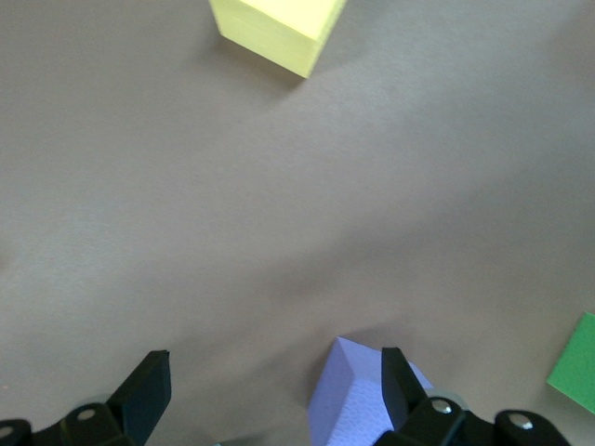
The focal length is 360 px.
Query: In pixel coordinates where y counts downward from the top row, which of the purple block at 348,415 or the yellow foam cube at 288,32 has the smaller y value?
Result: The yellow foam cube.
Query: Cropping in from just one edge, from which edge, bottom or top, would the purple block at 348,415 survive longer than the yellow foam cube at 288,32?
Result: Top.
